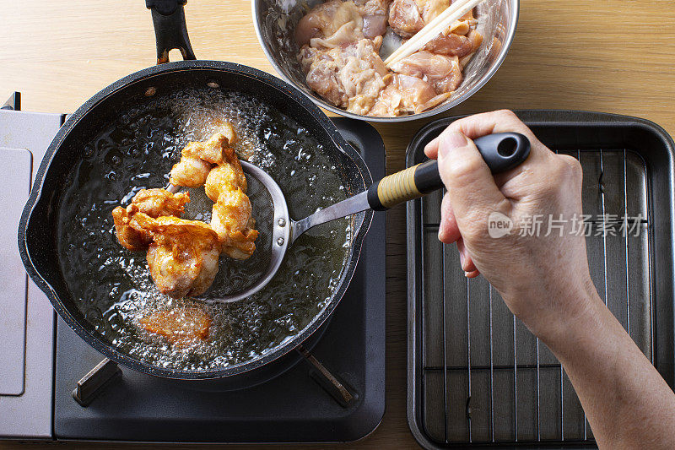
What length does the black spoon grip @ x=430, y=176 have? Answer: I'd say 10.4 cm.
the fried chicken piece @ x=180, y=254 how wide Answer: Roughly 5.7 cm.
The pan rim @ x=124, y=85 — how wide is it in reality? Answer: Probably around 26.2 cm.
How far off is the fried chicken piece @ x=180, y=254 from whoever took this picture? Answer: Depth: 52.0 cm.
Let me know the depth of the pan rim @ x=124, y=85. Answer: 52.5 cm.
